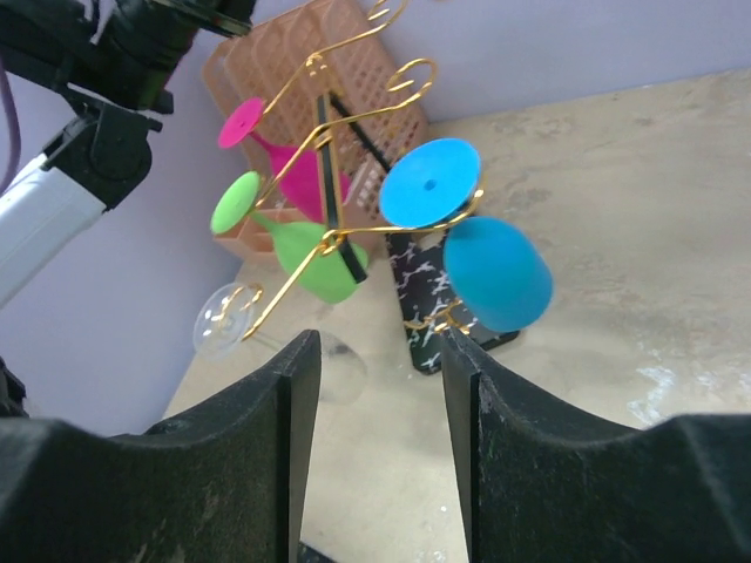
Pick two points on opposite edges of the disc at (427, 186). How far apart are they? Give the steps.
True size ≈ 7.7 cm
Opposite edges: (390, 224), (470, 144)
Size in the image = √((470 − 390)² + (224 − 144)²) = 113 px
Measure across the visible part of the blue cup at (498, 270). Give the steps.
True size ≈ 7.3 cm
Opposite edges: (460, 297), (533, 247)
Size in the image = √((533 − 460)² + (297 − 247)²) = 88 px
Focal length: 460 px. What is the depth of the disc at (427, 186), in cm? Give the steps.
Depth = focal length × true size ÷ size in the image = 460 × 7.7 ÷ 113 = 31.3 cm
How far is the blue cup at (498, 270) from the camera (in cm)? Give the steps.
Depth = focal length × true size ÷ size in the image = 460 × 7.3 ÷ 88 = 38.2 cm
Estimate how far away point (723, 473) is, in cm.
3.2
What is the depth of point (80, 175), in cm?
36.8
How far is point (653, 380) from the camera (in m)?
0.45
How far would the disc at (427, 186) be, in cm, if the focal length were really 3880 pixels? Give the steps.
Depth = focal length × true size ÷ size in the image = 3880 × 7.7 ÷ 113 = 264.4 cm
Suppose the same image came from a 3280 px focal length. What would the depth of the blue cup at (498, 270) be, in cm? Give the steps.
Depth = focal length × true size ÷ size in the image = 3280 × 7.3 ÷ 88 = 272.1 cm
